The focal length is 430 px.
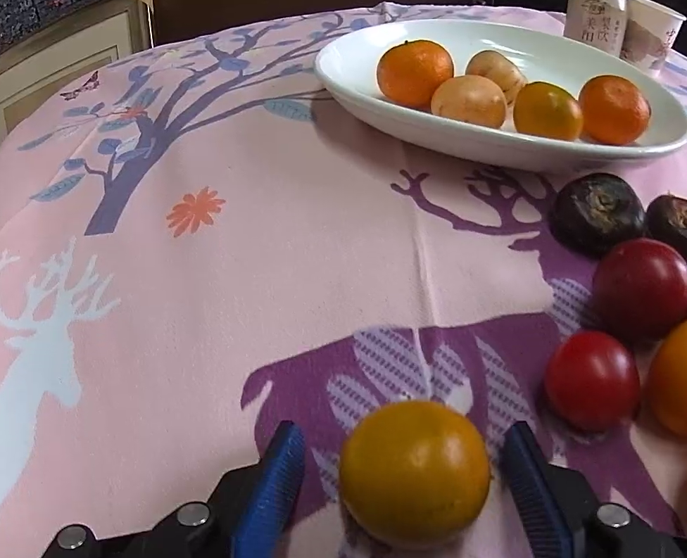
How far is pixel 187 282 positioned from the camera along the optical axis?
0.176 meters

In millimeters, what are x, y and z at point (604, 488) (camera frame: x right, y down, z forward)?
(77, 62, 100)

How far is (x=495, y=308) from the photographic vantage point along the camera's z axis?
151mm

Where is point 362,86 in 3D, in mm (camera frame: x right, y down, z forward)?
(9, -133, 277)

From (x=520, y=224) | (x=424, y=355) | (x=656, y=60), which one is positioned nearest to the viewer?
(x=424, y=355)

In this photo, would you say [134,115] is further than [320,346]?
Yes

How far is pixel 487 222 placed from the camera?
184mm

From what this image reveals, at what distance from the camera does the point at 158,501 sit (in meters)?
0.113

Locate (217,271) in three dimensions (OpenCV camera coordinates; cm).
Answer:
(-5.4, -0.4, 17.9)

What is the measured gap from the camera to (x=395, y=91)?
0.784ft

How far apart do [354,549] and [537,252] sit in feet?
0.445

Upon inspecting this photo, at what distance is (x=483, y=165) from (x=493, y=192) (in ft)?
0.093

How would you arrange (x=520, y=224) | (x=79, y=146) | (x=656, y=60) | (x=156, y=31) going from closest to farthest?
(x=520, y=224)
(x=79, y=146)
(x=656, y=60)
(x=156, y=31)

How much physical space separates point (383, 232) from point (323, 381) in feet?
0.243

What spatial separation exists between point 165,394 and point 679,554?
156 mm

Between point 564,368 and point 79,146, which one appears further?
point 79,146

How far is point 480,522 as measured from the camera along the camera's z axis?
0.101 m

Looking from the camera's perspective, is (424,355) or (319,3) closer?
(424,355)

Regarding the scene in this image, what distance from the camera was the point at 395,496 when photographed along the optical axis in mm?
84

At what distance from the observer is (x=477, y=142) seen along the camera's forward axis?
0.584 ft

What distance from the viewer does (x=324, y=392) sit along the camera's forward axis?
0.135m

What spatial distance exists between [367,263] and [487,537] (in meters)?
0.110

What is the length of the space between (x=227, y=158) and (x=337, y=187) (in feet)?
0.252
